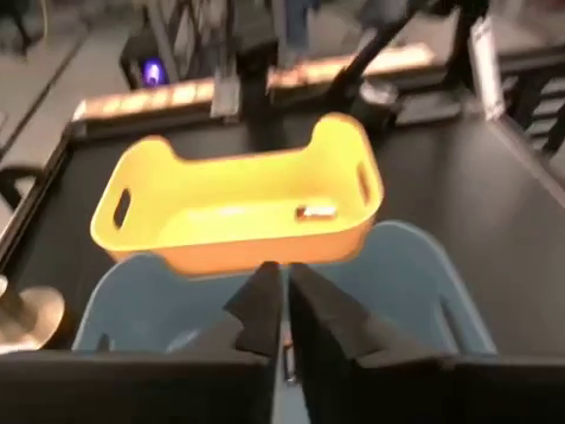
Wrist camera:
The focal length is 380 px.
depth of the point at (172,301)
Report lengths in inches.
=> 14.4
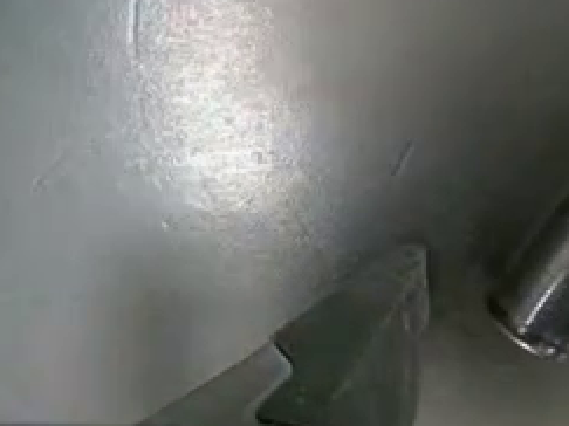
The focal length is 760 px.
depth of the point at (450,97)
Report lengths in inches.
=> 4.2
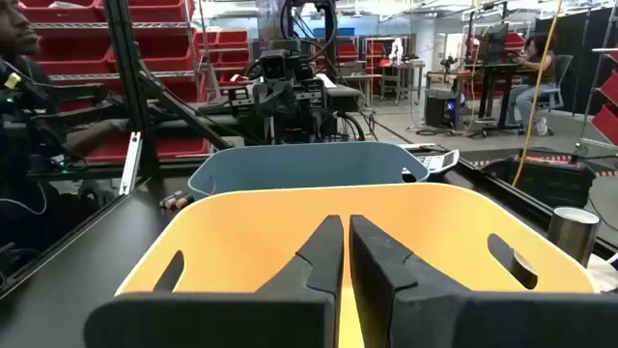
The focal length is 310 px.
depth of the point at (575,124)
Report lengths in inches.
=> 125.3
